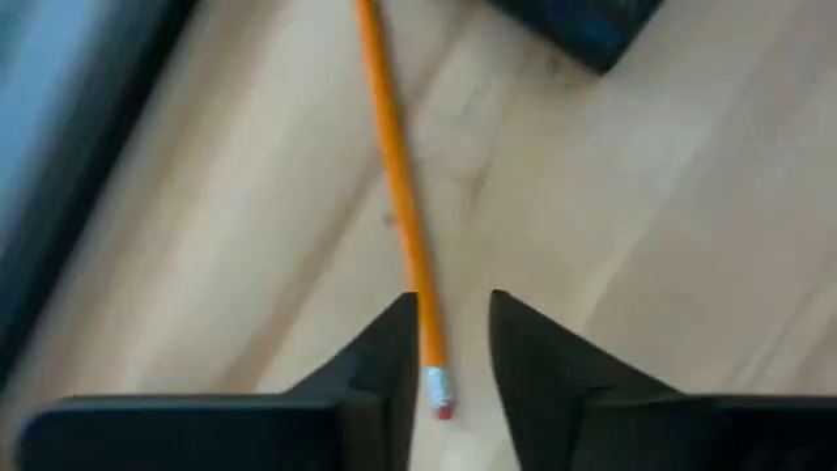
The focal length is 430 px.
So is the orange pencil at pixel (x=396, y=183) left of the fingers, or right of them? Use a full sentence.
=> To grasp the orange pencil at pixel (x=396, y=183), the jaws have to slide left.
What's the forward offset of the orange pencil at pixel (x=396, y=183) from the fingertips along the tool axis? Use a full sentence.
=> The remaining forward travel before the fingers are even with the orange pencil at pixel (x=396, y=183) is 2 in.
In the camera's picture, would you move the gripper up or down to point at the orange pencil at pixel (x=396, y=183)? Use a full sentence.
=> Pointing the TCP at the orange pencil at pixel (x=396, y=183) means moving it in the image up.
